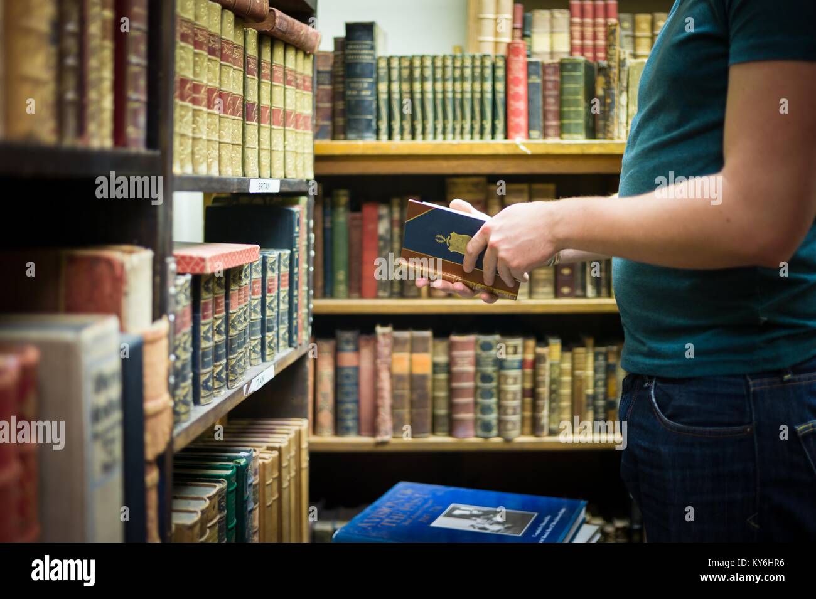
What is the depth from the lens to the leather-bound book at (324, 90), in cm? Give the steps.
Edges: (324, 51), (323, 139)
Real span parallel to the image plane ≈ 24.0 cm
Apparent span = √((324 − 323)² + (139 − 51)²) = 88 px
Focal length ≈ 770 px
Distance = focal length × real span ÷ apparent span = 770 × 24.0 ÷ 88 = 210.0 cm
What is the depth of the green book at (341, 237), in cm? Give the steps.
Edges: (341, 189), (340, 298)
Real span parallel to the image plane ≈ 30.9 cm
Apparent span = √((341 − 340)² + (298 − 189)²) = 109 px
Distance = focal length × real span ÷ apparent span = 770 × 30.9 ÷ 109 = 218.3 cm
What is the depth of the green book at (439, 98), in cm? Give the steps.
Edges: (438, 55), (439, 140)
Real span parallel to the image plane ≈ 23.1 cm
Apparent span = √((439 − 438)² + (140 − 55)²) = 85 px
Distance = focal length × real span ÷ apparent span = 770 × 23.1 ÷ 85 = 209.3 cm
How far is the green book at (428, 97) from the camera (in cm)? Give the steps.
Edges: (427, 55), (428, 140)
Real span parallel to the image plane ≈ 23.0 cm
Apparent span = √((428 − 427)² + (140 − 55)²) = 85 px
Distance = focal length × real span ÷ apparent span = 770 × 23.0 ÷ 85 = 208.4 cm
